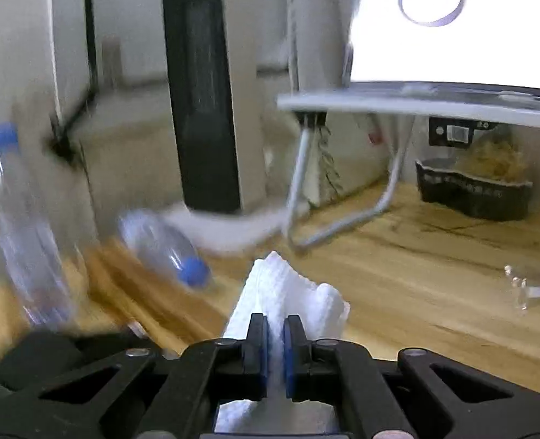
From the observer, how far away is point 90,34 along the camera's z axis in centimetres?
57.7

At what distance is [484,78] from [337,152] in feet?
1.404

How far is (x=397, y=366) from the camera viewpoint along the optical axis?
0.083 m

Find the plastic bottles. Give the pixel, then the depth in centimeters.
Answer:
(164, 249), 46.6 centimeters

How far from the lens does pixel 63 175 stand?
0.606 m

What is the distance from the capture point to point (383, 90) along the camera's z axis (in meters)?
0.334

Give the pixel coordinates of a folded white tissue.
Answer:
(289,296)

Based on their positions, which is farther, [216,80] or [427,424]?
[216,80]

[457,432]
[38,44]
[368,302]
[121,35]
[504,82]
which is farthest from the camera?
[121,35]

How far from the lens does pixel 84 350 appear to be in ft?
0.580

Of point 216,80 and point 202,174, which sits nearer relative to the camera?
point 216,80

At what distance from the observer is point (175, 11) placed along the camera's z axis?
526mm

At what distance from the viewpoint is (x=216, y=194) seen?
600 mm

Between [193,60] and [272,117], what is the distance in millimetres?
168

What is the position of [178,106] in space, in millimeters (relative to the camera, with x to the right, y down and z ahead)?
(-138, -170, 582)

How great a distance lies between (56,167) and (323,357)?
2.069ft

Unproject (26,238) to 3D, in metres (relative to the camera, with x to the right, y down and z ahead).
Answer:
(-0.250, 0.018, 0.361)

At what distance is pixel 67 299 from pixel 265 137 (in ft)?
1.337

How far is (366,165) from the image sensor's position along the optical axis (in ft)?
2.521
